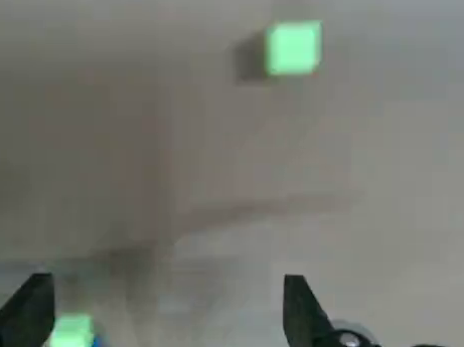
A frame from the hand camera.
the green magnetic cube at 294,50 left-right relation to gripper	right
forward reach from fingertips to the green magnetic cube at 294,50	5cm
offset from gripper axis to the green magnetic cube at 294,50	right by 6cm, up by 10cm
